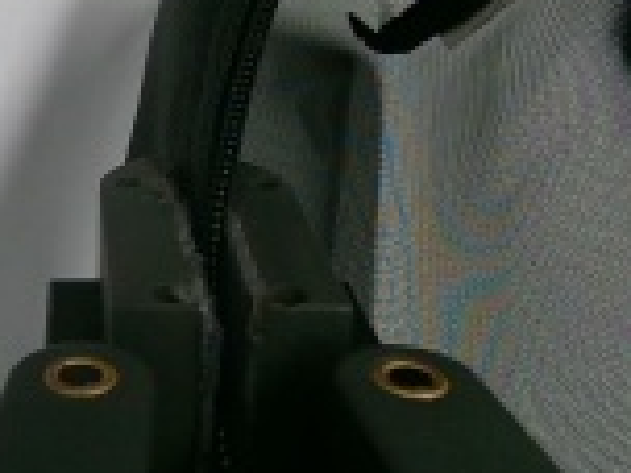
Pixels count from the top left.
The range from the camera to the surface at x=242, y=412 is 8 centimetres.
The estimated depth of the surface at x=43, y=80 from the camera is 19 centimetres.
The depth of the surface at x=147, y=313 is 8 centimetres.
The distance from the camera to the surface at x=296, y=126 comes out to 21 centimetres.
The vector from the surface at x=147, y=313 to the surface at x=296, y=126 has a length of 14 centimetres.
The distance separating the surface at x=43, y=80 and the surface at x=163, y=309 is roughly 12 centimetres.
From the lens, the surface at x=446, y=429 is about 7 centimetres away.
